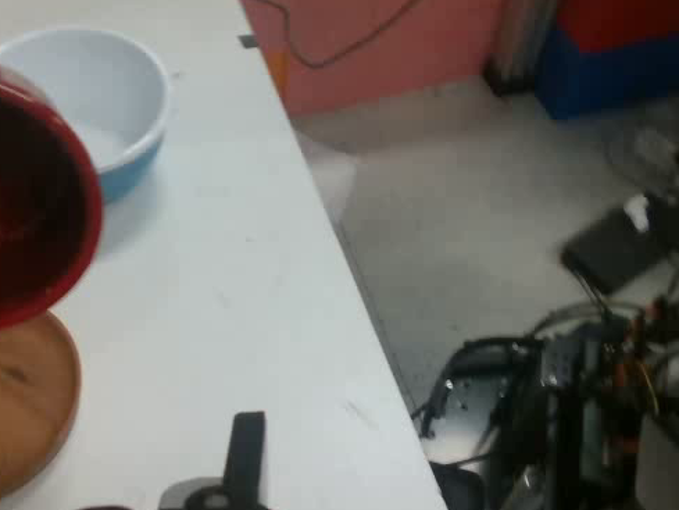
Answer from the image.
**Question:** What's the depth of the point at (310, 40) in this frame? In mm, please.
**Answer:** about 1304 mm

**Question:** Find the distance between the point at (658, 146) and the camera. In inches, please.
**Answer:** about 56 in

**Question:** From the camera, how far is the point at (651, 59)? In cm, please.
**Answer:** about 143 cm

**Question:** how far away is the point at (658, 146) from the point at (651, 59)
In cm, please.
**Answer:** about 15 cm

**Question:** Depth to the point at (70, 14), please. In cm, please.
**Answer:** about 71 cm

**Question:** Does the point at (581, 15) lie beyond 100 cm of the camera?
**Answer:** yes

